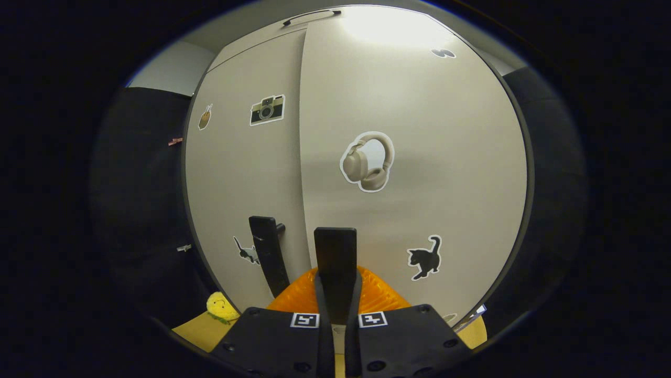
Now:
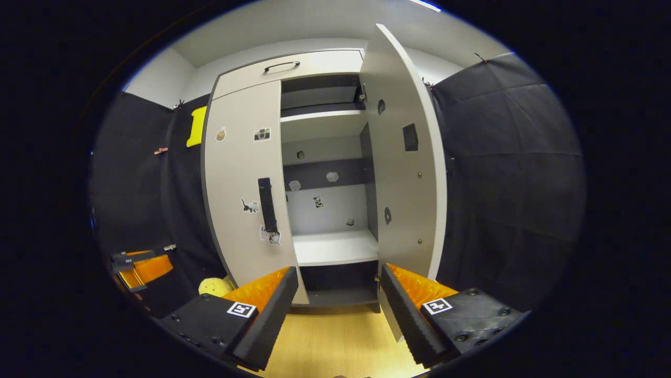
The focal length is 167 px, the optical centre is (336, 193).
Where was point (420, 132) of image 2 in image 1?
moved
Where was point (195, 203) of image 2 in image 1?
hidden
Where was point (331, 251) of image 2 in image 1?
hidden
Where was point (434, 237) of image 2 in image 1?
moved
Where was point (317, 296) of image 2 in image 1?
hidden
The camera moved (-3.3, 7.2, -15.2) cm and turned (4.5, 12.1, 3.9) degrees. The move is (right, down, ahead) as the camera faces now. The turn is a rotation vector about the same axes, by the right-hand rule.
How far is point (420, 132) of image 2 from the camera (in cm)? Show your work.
In image 1: it moved, so can't triangulate
Depth by eye ≈ 17.2 cm
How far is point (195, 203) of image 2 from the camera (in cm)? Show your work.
In image 1: hidden, so can't triangulate
Depth by eye ≈ 63.5 cm
